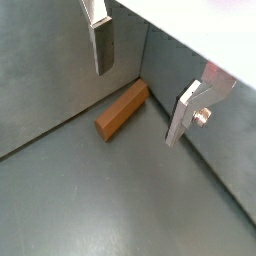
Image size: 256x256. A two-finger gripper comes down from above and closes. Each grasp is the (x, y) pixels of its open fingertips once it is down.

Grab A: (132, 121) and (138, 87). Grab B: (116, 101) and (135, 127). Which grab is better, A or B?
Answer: B

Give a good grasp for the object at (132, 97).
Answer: [[123, 90], [148, 116]]

